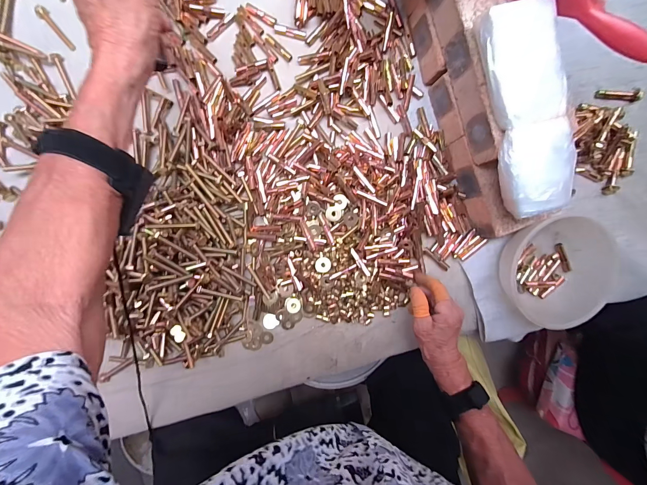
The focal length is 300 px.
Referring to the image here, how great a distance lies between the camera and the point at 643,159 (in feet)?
1.58

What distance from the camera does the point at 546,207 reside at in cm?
35.3

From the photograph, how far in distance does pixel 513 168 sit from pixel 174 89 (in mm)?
476

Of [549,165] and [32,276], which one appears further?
[549,165]

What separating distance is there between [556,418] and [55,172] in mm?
1064

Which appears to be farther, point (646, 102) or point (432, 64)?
point (646, 102)

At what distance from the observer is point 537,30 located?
32.5cm

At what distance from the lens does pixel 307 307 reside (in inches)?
18.33

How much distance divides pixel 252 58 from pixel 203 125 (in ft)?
0.41

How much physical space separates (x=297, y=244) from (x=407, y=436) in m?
0.48

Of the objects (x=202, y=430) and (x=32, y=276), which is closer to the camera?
(x=32, y=276)

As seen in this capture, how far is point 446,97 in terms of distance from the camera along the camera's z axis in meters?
0.41

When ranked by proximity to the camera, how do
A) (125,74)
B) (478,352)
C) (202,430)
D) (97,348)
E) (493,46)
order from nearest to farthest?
(97,348), (125,74), (493,46), (202,430), (478,352)

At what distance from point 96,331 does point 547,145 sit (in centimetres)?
47.0

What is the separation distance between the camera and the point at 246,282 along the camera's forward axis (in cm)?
45.7

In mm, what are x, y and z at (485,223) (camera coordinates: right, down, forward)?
(234, -27, 426)

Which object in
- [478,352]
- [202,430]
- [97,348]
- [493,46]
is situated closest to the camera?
[97,348]

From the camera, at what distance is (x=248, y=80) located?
44.3 centimetres

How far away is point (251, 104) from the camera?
0.45m

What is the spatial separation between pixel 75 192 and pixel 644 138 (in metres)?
0.76

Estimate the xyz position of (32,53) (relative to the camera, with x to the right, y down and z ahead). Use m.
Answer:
(-0.426, -0.277, 0.433)

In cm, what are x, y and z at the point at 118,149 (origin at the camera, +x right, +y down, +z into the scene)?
(-16.5, -7.5, 23.9)

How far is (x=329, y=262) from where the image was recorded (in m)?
0.45
